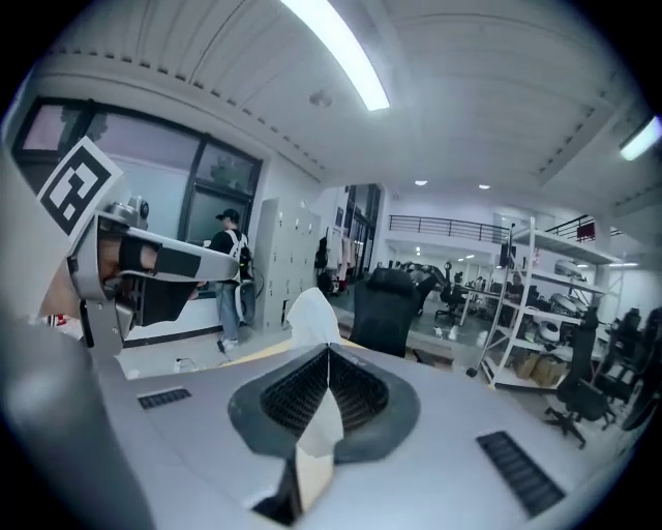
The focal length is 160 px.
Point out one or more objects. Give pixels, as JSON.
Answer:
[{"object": "tissue", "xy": [313, 316]}]

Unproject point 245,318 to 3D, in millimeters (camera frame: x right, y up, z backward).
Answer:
(-959, -568, -1600)

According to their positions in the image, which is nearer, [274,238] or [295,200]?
[274,238]

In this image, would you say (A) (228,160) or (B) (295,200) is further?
(B) (295,200)

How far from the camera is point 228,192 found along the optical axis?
1.804 metres

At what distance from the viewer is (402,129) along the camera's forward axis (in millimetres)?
1417

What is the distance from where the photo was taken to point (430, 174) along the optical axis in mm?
1870

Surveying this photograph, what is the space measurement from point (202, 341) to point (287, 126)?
290.1 centimetres

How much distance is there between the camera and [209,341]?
1467 mm

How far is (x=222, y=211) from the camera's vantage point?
1837 millimetres

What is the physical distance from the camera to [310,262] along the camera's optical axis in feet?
8.145

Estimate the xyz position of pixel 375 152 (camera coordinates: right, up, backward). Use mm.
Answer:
(676, 1722, -1988)

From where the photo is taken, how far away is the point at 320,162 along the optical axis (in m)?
2.498

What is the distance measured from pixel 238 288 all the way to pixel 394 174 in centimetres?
268.3

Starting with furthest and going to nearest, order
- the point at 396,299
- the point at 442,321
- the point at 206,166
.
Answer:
the point at 442,321
the point at 206,166
the point at 396,299

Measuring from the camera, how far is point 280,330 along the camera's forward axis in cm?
214.8

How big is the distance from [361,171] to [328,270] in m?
2.030

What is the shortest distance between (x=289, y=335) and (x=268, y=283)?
0.818m
